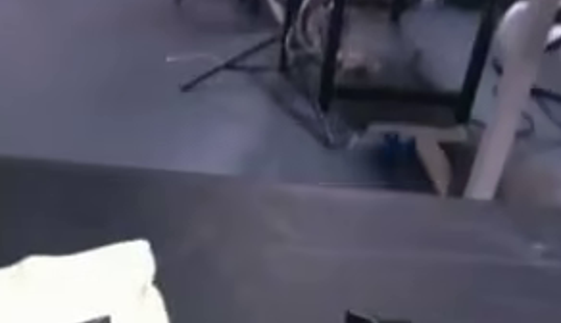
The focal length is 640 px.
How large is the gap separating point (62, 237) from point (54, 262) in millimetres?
30

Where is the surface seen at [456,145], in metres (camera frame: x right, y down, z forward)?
(0.547, -0.050, 2.088)

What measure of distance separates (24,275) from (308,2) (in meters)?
2.107

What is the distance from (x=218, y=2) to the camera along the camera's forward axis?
10.568 feet

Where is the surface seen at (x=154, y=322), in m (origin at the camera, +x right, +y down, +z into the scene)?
(-0.063, 0.080, 0.309)

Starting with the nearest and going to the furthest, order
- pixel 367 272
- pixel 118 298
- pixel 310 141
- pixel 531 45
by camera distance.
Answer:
pixel 118 298
pixel 367 272
pixel 531 45
pixel 310 141

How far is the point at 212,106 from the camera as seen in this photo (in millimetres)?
2226

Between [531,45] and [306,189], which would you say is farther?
[531,45]

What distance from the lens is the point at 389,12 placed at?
10.822 ft

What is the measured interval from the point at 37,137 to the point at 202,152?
534 millimetres

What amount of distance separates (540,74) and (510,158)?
601mm

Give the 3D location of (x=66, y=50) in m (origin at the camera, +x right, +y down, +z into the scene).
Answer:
(-0.889, -0.458, 2.534)

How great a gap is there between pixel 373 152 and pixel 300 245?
1.701 meters

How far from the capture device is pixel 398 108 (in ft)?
7.689

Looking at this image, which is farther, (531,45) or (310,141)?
(310,141)

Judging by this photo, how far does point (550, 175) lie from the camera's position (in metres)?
2.033

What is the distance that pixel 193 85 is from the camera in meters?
2.316

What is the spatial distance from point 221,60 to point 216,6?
674 mm

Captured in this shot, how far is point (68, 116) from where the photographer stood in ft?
6.819

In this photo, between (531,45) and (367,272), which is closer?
(367,272)

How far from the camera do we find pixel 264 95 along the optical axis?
2.335 meters

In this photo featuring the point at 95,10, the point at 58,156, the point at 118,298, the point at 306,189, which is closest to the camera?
the point at 118,298

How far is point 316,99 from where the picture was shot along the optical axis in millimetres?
2334
